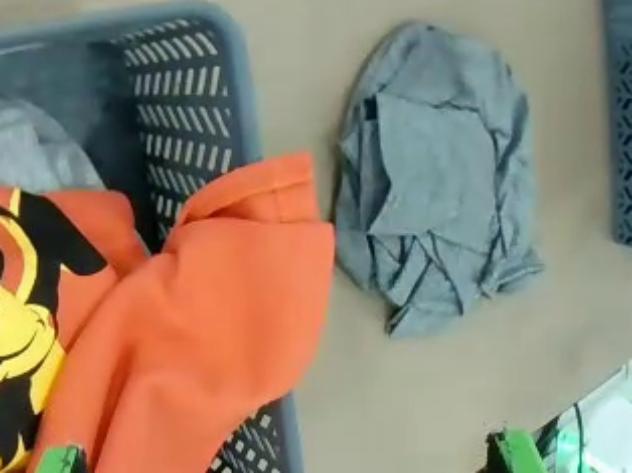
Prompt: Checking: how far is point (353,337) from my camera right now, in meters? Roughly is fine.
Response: 0.54 m

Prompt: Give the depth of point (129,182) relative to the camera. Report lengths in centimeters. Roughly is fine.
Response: 41 cm

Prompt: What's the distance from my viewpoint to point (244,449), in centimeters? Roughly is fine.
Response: 41 cm

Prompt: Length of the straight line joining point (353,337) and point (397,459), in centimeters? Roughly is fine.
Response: 13 cm

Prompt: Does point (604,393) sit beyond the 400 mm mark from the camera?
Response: yep

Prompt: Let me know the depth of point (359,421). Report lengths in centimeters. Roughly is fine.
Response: 56 cm

